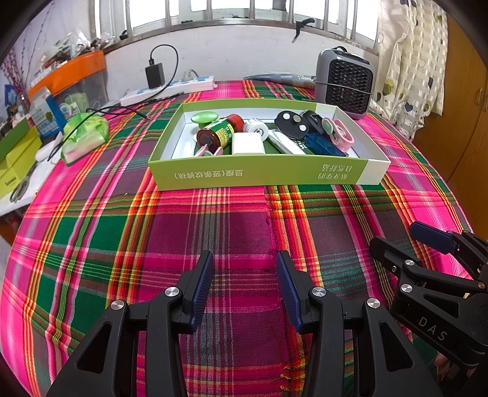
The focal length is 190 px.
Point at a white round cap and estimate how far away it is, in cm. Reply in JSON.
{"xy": [255, 127], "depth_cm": 19.8}
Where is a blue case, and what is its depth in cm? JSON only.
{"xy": [324, 144], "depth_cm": 19.3}
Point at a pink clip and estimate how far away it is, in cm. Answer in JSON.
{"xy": [343, 136], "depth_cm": 19.1}
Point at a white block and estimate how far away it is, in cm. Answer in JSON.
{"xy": [248, 144], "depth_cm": 17.9}
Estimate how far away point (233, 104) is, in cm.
23.9
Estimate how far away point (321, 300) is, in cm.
7.0
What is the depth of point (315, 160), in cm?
14.8
